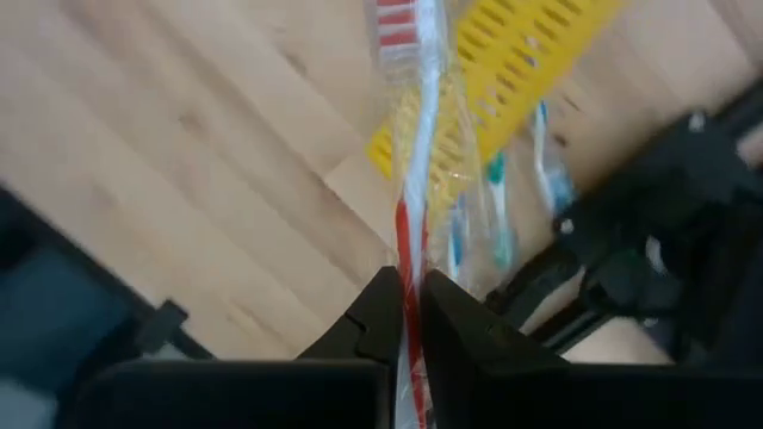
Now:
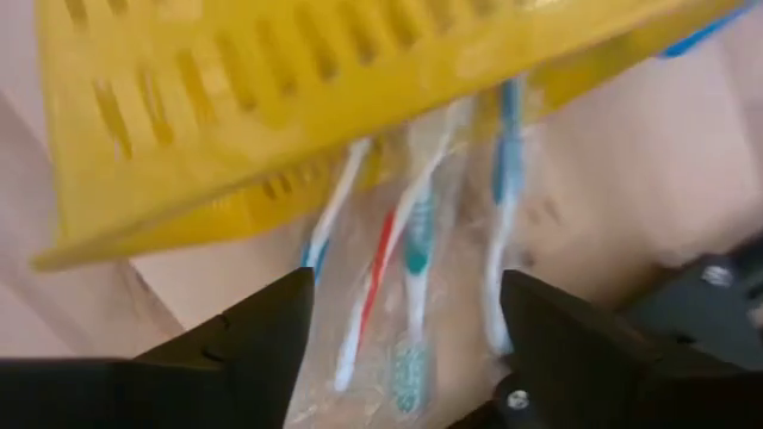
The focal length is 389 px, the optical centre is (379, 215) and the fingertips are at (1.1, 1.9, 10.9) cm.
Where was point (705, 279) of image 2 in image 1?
[690, 128]
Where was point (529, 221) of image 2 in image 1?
[558, 114]
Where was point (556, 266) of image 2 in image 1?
[586, 145]
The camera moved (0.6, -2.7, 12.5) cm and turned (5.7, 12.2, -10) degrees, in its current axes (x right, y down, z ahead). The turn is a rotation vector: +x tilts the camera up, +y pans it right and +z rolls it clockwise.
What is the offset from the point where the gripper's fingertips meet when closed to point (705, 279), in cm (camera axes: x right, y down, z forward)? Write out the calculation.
In image 1: (690, 128)
Lens distortion: small
Corrected for the turn = (690, 128) rotated by (-5.7, -12.2, 10) degrees = (576, 217)
Disparity in x = 576 - 705 = -129 px
Pixels from centre = 576 - 379 = 197 px
Depth = (focal length * move right - pixels from centre * move ahead) / disparity = (389 * 0.6 - 197 * 12.5) / (-129) = (233.4 - 2462.5) / (-129) = -2229.1 / (-129) = 17.3 cm
Right of the camera ≈ 14.7 cm
Down from the camera ≈ 2.9 cm
From the fingertips = (right, down, depth) - fingertips = (14.7, 2.9, 17.3) - (1.1, 1.9, 10.9) = (13.6, 1.0, 6.4) cm
Between the fingers? no
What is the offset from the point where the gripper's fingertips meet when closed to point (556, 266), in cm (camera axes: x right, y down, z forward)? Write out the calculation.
In image 1: (586, 145)
Lens distortion: small
Corrected for the turn = (586, 145) rotated by (-5.7, -12.2, 10) degrees = (493, 215)
Disparity in x = 493 - 556 = -63 px
Pixels from centre = 493 - 379 = 114 px
Depth = (focal length * move right - pixels from centre * move ahead) / disparity = (389 * 0.6 - 114 * 12.5) / (-63) = (233.4 - 1425) / (-63) = -1191.6 / (-63) = 18.9 cm
Right of the camera = (x - centre x) * depth / focal length = (556 - 379) * 18.9 / 389 = 8.6 cm
Down from the camera = (y - centre y) * depth / focal length = (266 - 215) * 18.9 / 389 = 2.5 cm
From the fingertips = (right, down, depth) - fingertips = (8.6, 2.5, 18.9) - (1.1, 1.9, 10.9) = (7.5, 0.6, 8.0) cm
Between the fingers? no
